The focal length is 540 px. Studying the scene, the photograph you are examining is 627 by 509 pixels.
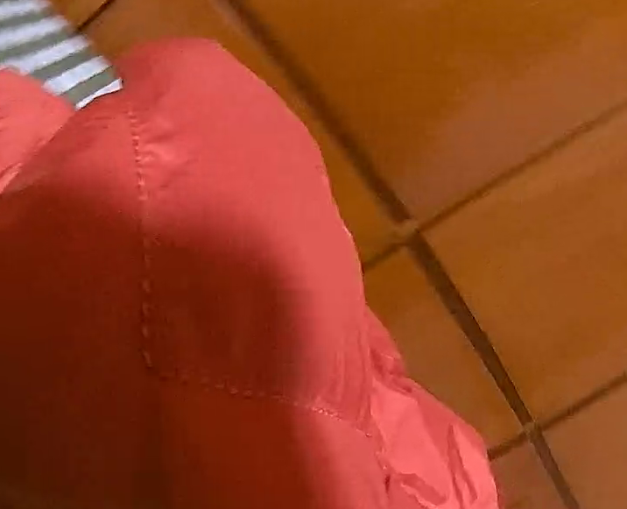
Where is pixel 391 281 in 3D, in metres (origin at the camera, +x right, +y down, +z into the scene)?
(0.091, 0.030, 0.624)

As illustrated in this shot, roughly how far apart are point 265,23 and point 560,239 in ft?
1.313

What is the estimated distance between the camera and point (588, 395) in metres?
0.682

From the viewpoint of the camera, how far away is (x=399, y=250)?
1.989 ft

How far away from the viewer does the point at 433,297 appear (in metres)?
0.629

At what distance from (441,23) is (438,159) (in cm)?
14.5

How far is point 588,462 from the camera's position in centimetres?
73.6

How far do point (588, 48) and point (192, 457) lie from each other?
585 mm

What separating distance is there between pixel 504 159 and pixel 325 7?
0.792 ft

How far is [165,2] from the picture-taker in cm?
47.5

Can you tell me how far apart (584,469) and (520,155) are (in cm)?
53.0

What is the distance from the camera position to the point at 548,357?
65.8 centimetres

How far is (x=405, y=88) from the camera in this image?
52.4 cm

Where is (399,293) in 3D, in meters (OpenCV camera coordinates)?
(0.101, 0.044, 0.630)

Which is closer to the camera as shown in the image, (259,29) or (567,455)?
(259,29)

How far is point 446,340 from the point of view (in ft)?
2.145

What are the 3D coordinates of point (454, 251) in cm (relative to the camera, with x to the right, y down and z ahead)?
(15.9, -0.6, 60.1)

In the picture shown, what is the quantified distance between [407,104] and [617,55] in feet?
0.806

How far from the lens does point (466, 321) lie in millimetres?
642

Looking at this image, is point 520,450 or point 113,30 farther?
point 520,450
